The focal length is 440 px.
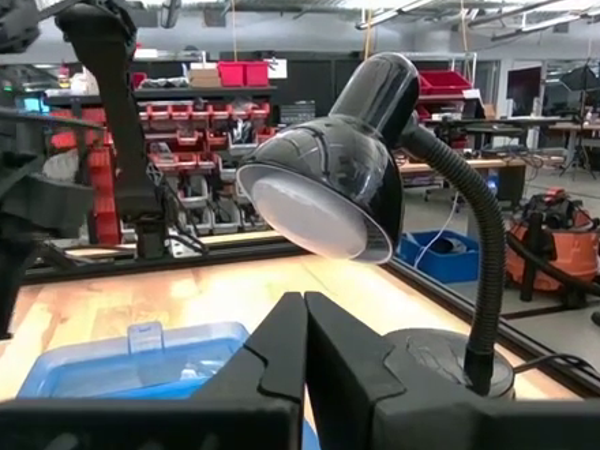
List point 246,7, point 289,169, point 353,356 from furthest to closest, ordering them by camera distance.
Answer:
point 246,7 > point 289,169 > point 353,356

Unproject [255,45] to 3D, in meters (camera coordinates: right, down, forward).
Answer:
(-0.502, -2.001, 4.960)

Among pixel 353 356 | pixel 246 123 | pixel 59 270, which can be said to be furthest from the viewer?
pixel 246 123

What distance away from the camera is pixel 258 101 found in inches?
93.82

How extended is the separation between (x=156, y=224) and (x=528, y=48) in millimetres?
5573

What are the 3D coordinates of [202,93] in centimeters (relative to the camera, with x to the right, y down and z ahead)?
(-50.7, -68.1, 227.4)

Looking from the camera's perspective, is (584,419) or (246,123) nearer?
(584,419)

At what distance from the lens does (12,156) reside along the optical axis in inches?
11.91

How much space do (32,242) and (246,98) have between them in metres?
2.140

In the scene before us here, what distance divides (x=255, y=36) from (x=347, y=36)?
102.7 cm

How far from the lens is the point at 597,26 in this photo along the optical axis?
16.890 ft

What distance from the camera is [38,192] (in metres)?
0.304

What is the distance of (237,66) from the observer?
7.626 ft

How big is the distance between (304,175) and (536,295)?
2.488 metres

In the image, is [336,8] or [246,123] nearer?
[246,123]

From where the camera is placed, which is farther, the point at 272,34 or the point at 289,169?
the point at 272,34

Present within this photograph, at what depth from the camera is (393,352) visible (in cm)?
7.4

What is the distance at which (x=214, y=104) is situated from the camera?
2341 millimetres

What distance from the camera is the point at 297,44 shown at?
502.4 cm

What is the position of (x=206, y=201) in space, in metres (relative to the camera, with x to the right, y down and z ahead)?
(-0.532, -0.135, 2.490)

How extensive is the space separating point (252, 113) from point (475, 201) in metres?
2.199

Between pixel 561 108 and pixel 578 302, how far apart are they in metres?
2.503

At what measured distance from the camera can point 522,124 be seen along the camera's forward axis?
326.3 cm
